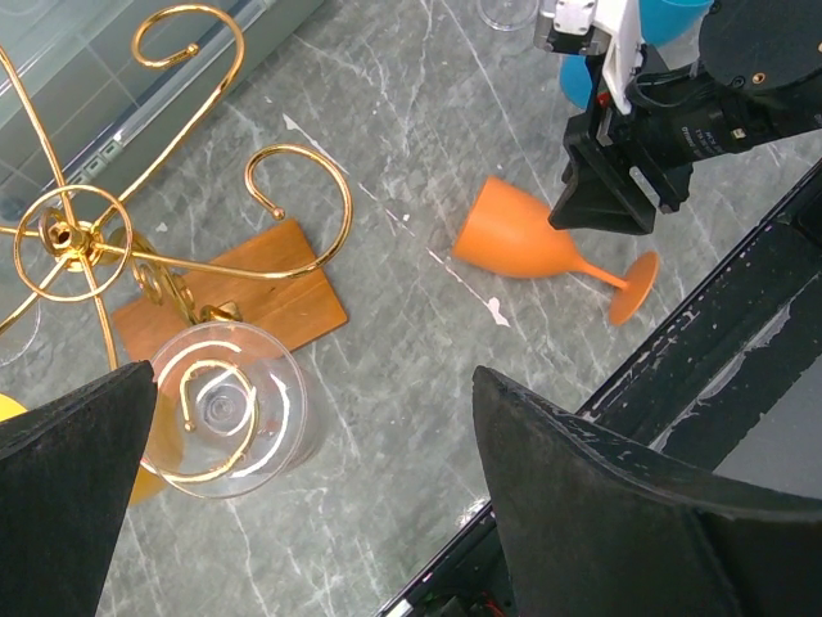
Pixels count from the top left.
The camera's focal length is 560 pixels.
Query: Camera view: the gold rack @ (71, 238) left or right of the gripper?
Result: left
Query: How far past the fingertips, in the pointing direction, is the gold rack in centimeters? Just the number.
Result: 10.0
